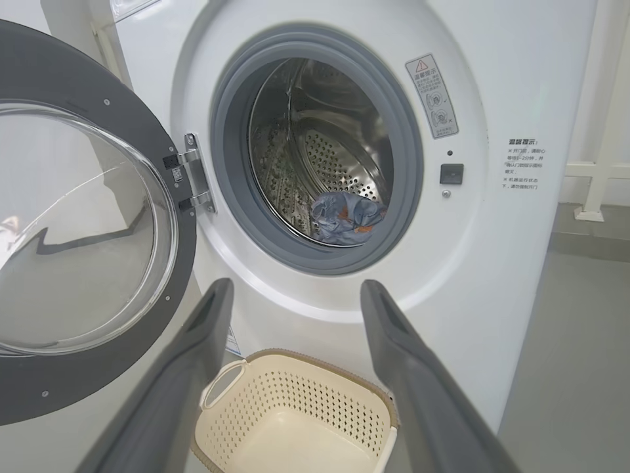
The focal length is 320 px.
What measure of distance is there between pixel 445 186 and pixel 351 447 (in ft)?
1.533

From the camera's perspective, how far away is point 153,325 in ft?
1.721

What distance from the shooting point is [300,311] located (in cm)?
55.6

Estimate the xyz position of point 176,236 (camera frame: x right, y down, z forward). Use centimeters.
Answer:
(-23.9, -0.1, 53.4)

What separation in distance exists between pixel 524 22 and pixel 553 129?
88 mm

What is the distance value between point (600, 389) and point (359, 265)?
54.5 centimetres

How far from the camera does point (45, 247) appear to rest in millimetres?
399

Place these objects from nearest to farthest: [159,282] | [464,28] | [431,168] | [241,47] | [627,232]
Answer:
[464,28] → [431,168] → [241,47] → [159,282] → [627,232]

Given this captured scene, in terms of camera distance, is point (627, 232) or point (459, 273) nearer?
point (459, 273)

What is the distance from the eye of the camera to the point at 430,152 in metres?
0.366

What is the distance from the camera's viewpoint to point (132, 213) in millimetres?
485

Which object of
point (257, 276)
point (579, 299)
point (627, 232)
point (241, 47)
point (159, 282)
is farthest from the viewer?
point (627, 232)

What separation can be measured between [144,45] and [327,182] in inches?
19.89

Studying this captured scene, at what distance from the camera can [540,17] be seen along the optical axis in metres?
0.268

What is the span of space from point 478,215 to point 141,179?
1.530 ft

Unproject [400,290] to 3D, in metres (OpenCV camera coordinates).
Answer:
(0.117, 0.074, 0.452)

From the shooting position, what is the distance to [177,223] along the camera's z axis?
0.533 meters

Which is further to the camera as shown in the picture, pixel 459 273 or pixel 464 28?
pixel 459 273

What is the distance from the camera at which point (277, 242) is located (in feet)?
1.833

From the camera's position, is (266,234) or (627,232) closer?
(266,234)

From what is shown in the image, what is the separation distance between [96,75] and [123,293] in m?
0.315

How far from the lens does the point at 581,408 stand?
0.571m

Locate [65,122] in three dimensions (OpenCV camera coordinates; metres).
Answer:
(-0.329, -0.152, 0.404)
